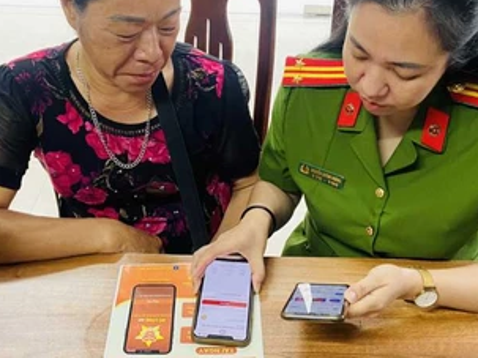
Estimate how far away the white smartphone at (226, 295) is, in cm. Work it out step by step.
Opposite edges: (229, 256), (222, 345)
Actual span across the line of sight: about 12.3 cm
Apparent span = sqrt((229 - 222)^2 + (345 - 256)^2) = 89 px
Focal length: about 670 px
Depth = focal length * actual span / apparent span = 670 * 12.3 / 89 = 92.6 cm
